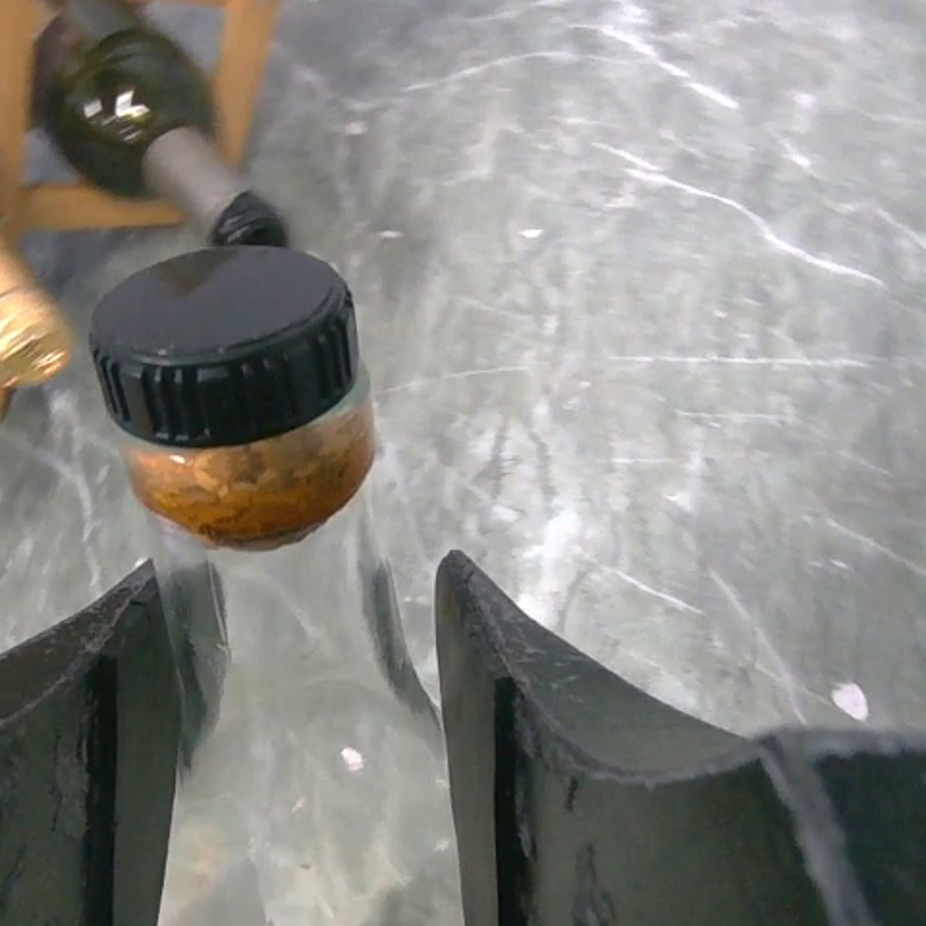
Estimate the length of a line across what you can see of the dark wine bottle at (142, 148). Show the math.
Real size ≈ 6.1 cm
Edge pixels: (100, 187), (208, 91)
Apparent size = √((208 - 100)² + (187 - 91)²) = 144 px
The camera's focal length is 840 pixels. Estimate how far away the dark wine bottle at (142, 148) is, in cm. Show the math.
Depth = focal length × real size / apparent size = 840 × 6.1 / 144 = 35.6 cm
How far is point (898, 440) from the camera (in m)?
0.275
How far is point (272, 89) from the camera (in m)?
0.458
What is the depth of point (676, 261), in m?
0.330
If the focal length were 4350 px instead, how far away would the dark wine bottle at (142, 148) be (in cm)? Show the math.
Depth = focal length × real size / apparent size = 4350 × 6.1 / 144 = 184.3 cm
